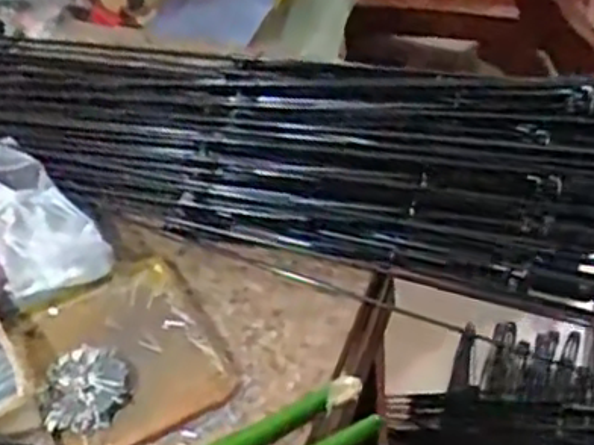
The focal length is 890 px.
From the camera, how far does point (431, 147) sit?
1.845ft

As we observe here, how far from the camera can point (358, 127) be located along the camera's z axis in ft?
1.901

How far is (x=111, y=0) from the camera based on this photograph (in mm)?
870

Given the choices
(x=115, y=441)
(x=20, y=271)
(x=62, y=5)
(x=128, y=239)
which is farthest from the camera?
(x=62, y=5)

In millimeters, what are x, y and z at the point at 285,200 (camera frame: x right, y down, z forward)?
(-7, -14, 583)

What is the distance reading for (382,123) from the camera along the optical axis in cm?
57.7

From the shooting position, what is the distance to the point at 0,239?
552 mm

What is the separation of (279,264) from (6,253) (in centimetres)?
16.6

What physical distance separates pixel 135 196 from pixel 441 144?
20.6 centimetres

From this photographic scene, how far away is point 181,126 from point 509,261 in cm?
23.5

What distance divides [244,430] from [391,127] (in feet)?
0.707

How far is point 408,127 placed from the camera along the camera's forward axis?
57.3 cm

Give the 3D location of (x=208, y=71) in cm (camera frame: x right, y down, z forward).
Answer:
(-6.2, -10.6, 62.9)

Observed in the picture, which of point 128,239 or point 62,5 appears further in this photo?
point 62,5

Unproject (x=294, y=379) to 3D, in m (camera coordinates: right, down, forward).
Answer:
(-0.001, 0.089, 0.511)

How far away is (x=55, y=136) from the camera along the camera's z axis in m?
0.617

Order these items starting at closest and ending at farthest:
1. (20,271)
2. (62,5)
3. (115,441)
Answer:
(115,441) < (20,271) < (62,5)

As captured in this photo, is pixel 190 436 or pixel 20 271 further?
pixel 20 271

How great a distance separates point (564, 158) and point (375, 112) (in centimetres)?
12.4

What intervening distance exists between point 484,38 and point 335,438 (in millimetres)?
1307

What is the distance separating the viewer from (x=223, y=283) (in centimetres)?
56.7

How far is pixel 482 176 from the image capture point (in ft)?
1.809

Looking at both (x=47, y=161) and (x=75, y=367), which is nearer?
(x=75, y=367)
